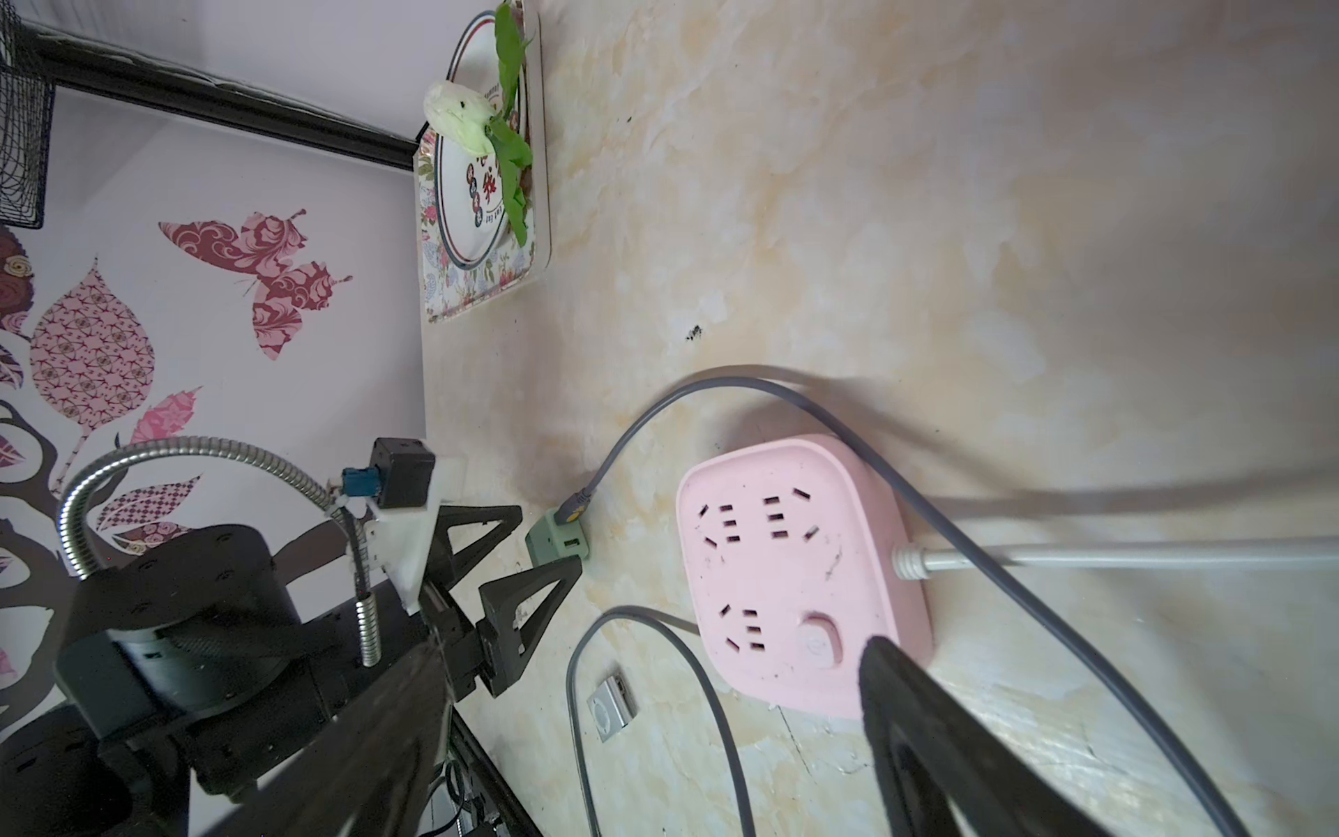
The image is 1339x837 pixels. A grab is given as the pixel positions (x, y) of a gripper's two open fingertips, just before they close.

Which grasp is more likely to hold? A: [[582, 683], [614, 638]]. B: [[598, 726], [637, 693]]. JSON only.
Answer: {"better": "B", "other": "misses"}

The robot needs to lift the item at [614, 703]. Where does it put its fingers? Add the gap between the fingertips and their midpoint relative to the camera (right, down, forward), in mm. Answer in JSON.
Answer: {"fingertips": [[598, 669], [629, 747]], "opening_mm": 50, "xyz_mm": [-28, 200, 330]}

